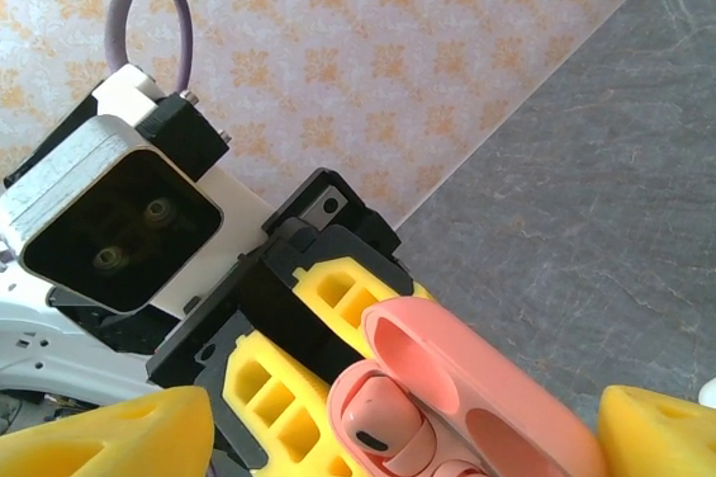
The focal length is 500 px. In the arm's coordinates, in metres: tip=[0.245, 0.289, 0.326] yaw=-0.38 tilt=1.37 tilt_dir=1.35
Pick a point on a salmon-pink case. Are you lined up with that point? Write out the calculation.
Salmon-pink case: at (493, 420)
Spot straight below the gripper: (456, 443)
Error right in the picture ≈ 0.011 m
Error up in the picture ≈ -0.001 m
Picture right, in the arm's axes = (cos(yaw), sin(yaw)) = (cos(-0.38), sin(-0.38)) = (0.929, -0.371)
Picture up, in the arm's axes = (-sin(yaw), cos(yaw)) = (0.371, 0.929)
Move = error right × picture right + error up × picture up = 0.011 × (0.929, -0.371) + (-0.001) × (0.371, 0.929) = (0.010, -0.005) m
Target = tip + move = (0.245, 0.289) + (0.010, -0.005) = (0.255, 0.284) m
Distance to move = √(0.010² + (-0.005)²) = 0.011 m
Lined up (within 0.02 m)? 0.011 < 0.02, so yes
